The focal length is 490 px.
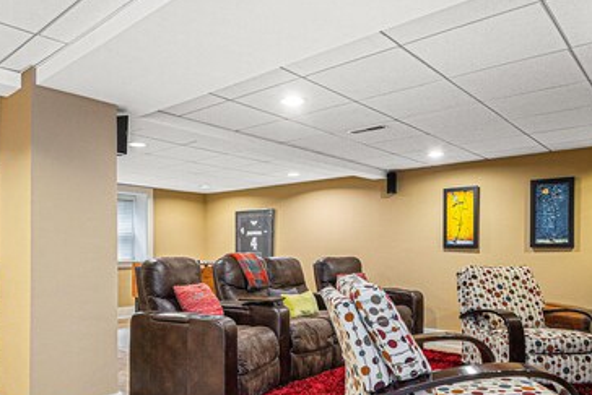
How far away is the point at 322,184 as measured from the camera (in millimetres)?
7559

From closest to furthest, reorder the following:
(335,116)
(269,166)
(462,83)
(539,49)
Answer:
(539,49) < (462,83) < (335,116) < (269,166)

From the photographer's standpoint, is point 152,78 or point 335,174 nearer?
point 152,78

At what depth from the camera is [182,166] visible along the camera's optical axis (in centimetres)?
626

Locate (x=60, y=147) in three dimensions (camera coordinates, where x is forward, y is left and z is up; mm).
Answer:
(2947, 1464, 312)

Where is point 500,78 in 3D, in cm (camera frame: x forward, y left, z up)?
(321, -123, 71)

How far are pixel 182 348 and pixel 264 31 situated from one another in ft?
7.28

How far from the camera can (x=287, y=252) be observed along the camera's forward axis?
309 inches

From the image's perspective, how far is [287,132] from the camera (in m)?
4.54

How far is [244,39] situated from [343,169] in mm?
4057

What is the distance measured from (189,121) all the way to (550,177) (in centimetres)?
385

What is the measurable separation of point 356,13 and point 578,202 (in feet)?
13.8

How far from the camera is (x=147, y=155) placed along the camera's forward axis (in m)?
5.48

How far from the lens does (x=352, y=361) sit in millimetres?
2152

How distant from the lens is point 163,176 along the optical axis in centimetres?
708

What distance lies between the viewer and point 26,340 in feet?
8.92

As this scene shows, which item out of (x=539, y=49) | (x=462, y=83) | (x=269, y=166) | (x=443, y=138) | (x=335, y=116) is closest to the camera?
(x=539, y=49)

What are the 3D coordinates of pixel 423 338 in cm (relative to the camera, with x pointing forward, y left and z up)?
(277, -70, -80)

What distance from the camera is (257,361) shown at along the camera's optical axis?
3536mm

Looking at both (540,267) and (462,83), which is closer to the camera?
(462,83)

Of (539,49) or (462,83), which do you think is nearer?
(539,49)

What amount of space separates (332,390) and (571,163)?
11.5 feet

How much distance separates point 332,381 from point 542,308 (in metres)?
2.03
